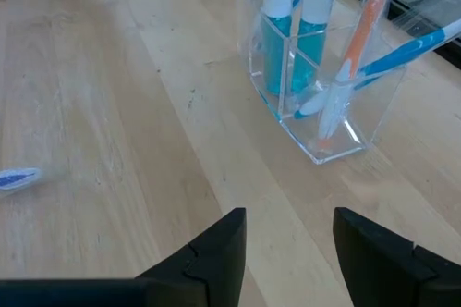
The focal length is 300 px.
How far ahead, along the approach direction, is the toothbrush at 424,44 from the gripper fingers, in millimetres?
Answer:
95mm
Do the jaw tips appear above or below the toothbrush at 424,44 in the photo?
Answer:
below
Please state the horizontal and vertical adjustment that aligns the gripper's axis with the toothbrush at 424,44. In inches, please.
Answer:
right 3.4in, then up 2.5in
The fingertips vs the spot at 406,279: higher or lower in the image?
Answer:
higher
